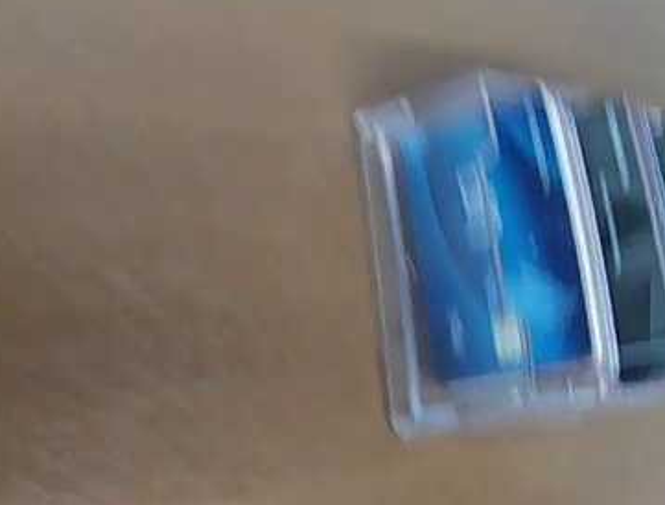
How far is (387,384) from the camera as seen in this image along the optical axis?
24.0cm

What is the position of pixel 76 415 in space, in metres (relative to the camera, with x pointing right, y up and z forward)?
(-0.063, -0.040, 0.182)

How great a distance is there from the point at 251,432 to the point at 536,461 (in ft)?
0.393

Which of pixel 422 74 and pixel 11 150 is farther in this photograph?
pixel 422 74

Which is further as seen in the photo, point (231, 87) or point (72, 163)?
point (231, 87)

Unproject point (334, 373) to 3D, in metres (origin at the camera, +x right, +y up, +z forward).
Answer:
(0.001, -0.036, 0.230)

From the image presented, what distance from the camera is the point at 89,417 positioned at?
184mm

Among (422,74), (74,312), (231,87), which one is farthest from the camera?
(422,74)

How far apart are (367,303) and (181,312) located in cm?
6.4

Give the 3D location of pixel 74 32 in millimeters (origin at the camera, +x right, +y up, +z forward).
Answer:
(-74, 66, 212)

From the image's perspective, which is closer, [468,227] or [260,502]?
[260,502]

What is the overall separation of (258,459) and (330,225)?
7.7 cm

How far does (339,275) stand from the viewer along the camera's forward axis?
24.1 centimetres

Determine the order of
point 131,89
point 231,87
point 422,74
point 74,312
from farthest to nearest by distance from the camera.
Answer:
point 422,74 > point 231,87 > point 131,89 > point 74,312

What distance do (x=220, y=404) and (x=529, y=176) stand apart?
0.387ft

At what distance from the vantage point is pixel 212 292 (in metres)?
0.214

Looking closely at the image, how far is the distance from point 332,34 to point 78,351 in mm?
148

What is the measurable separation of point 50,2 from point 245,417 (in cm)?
13.3

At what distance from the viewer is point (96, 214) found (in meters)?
0.200

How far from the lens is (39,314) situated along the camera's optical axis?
7.24 inches

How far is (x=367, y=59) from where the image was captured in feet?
0.913

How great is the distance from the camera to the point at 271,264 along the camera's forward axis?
9.00 inches

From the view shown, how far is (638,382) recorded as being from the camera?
0.774 ft
